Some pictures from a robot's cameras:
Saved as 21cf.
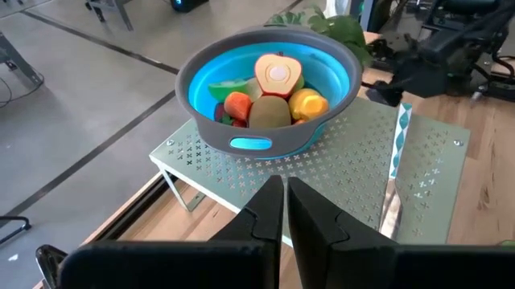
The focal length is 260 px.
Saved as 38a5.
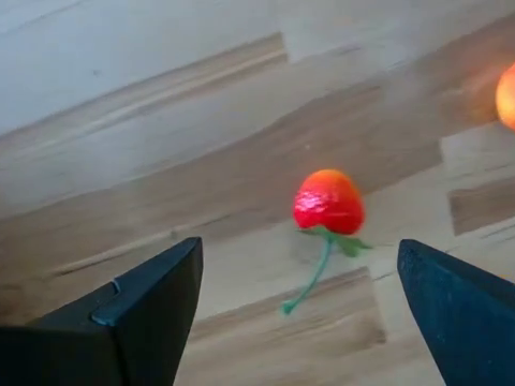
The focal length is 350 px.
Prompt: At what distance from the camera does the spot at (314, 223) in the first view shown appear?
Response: 68 mm

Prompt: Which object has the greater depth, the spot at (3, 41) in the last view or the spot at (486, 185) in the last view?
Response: The spot at (486, 185) in the last view

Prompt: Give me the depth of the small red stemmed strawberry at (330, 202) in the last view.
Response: 124 mm

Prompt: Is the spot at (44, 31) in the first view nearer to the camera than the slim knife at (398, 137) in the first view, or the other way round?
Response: The slim knife at (398, 137) in the first view

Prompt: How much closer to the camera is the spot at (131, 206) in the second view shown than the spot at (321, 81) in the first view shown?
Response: 191 mm

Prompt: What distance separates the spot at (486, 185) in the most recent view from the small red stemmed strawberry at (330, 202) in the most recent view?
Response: 70 mm

